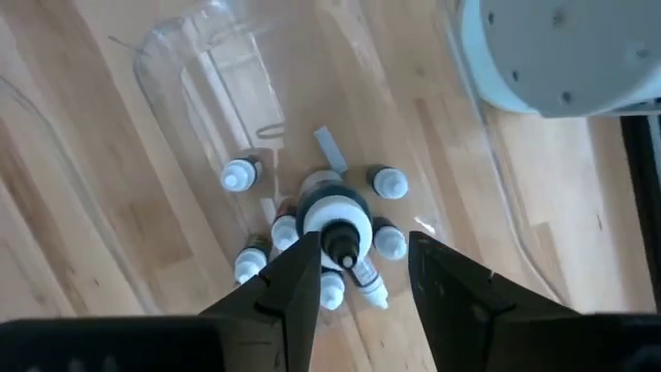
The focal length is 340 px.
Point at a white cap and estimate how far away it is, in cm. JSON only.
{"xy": [390, 184], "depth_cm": 19.6}
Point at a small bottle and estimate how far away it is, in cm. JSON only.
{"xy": [242, 171], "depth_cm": 17.8}
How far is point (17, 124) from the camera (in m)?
0.206
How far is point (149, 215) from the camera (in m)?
0.221
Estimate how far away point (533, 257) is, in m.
0.250
